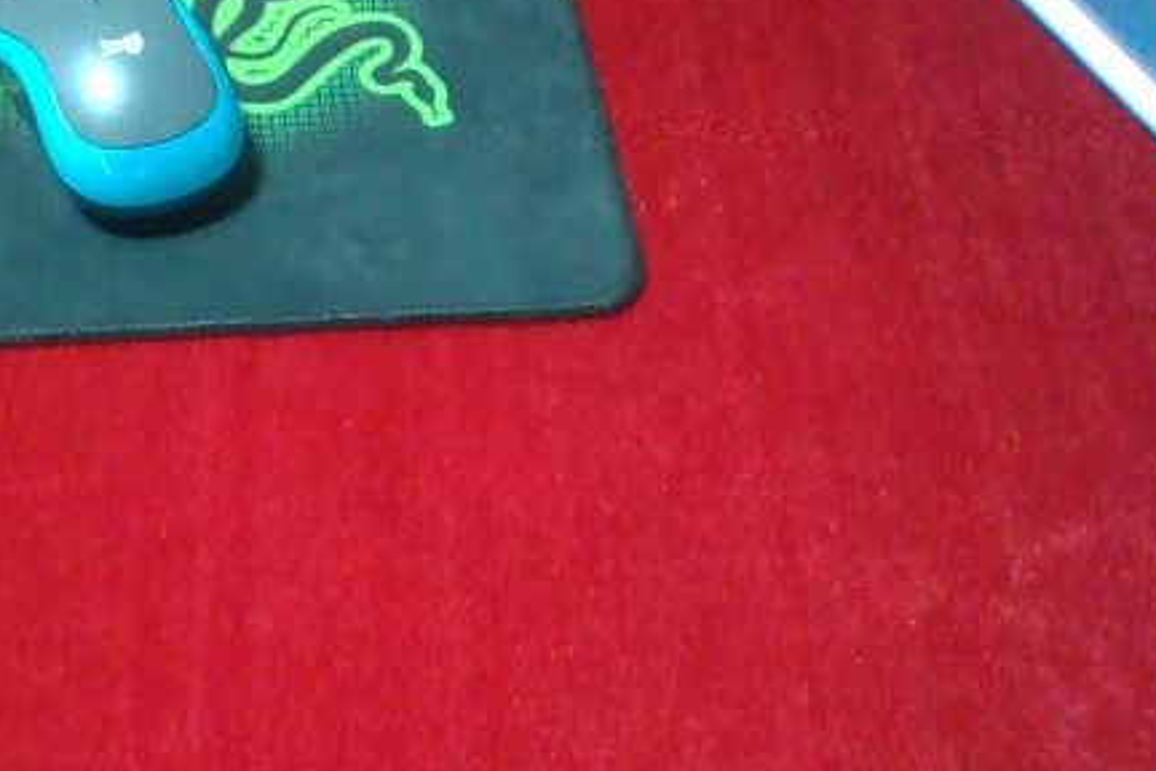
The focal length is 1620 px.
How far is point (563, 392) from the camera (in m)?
0.428
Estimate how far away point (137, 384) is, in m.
0.423
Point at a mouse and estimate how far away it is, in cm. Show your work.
Location: (113, 62)
Edge pixels: (38, 129), (205, 32)
Apparent size = √((205 − 38)² + (129 − 32)²) = 193 px
Actual size ≈ 5.3 cm
Depth = focal length × actual size / apparent size = 1620 × 5.3 / 193 = 44.5 cm
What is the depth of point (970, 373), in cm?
43.8
